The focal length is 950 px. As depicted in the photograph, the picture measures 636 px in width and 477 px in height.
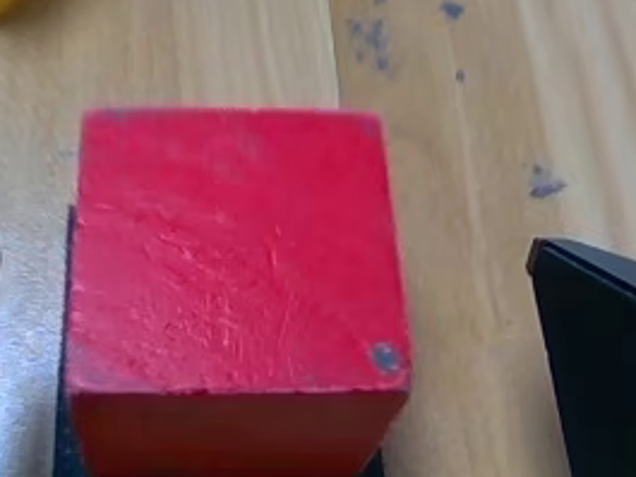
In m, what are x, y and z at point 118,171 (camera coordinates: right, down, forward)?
(-0.025, -0.009, 0.117)

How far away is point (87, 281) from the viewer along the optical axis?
0.109 m

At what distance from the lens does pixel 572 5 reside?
19.7 cm

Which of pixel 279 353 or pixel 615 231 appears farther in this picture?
pixel 615 231

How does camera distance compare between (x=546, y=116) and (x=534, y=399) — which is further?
(x=546, y=116)

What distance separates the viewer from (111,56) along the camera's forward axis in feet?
0.575

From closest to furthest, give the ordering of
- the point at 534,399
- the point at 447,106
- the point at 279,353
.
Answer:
the point at 279,353 < the point at 534,399 < the point at 447,106

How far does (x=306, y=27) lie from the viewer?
0.185 meters

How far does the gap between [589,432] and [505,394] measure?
0.037 m

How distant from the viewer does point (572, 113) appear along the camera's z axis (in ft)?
0.601

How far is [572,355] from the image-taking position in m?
0.120

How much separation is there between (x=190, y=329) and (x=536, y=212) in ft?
0.272

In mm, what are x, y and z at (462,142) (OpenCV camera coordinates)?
(25, -18, 176)

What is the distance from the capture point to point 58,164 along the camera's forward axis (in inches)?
6.37

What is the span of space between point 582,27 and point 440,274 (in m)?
0.066

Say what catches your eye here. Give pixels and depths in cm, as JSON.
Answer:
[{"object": "red block", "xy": [236, 281], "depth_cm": 11.2}]

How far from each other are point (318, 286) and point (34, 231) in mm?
63

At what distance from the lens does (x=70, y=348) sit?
104mm
